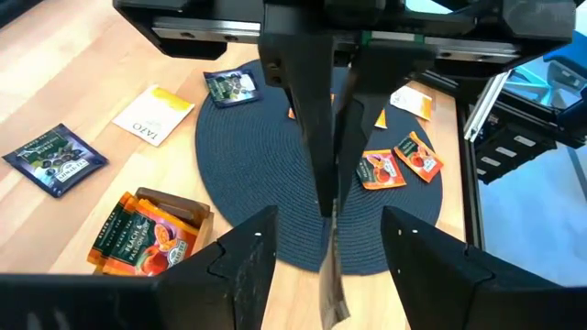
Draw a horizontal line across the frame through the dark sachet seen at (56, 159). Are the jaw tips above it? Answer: no
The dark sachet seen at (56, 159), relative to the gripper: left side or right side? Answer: left
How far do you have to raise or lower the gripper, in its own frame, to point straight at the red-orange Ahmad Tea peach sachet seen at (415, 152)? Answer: down by 8.7 cm
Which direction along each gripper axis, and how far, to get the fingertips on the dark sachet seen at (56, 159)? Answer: left by 28.0 cm, down by 4.9 cm, forward by 21.5 cm
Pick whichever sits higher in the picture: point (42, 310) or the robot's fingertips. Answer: the robot's fingertips
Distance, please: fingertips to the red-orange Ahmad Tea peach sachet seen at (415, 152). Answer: around 42.3 cm
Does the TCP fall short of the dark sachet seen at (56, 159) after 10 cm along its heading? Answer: yes
